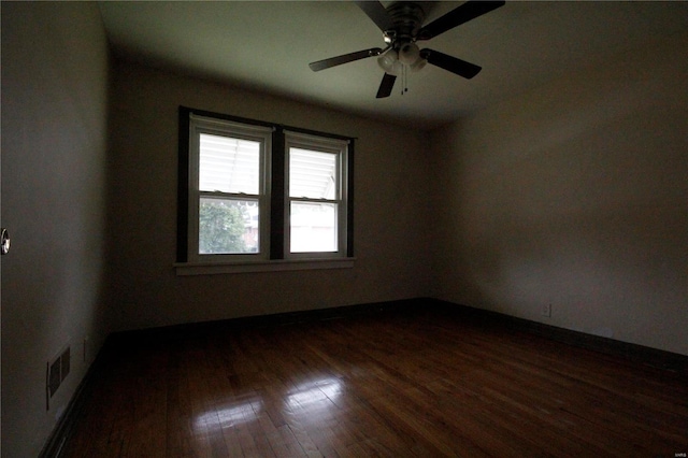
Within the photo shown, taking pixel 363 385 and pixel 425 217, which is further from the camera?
pixel 425 217

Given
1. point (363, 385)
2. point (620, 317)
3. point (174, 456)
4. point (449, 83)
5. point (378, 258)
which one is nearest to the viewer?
point (174, 456)

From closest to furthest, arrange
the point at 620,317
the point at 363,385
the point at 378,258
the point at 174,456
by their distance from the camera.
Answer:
1. the point at 174,456
2. the point at 363,385
3. the point at 620,317
4. the point at 378,258

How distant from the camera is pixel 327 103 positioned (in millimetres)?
3584

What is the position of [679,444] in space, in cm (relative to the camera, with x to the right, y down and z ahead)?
(161, 103, 139)

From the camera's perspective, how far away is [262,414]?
1.64 metres

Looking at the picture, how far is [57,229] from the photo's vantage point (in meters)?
1.40

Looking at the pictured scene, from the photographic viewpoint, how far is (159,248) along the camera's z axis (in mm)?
2822

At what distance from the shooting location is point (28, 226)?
1102mm

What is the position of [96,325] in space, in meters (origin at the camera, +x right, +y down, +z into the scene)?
(-1.85, 0.72, 2.17)

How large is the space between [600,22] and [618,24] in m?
0.16

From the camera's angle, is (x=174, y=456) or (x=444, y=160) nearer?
(x=174, y=456)

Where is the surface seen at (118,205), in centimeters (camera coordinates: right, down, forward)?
(-208, -21, 268)

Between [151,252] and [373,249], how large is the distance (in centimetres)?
260

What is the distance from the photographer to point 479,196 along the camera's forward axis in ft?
12.4

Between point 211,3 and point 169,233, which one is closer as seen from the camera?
point 211,3

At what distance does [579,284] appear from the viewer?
9.18 ft

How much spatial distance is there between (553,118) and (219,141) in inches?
139

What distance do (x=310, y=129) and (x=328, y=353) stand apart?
2.57 metres

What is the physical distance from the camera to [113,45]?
8.15 ft

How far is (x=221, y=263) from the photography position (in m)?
3.04

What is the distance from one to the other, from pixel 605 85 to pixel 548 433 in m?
2.97

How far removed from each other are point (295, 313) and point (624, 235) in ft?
10.8
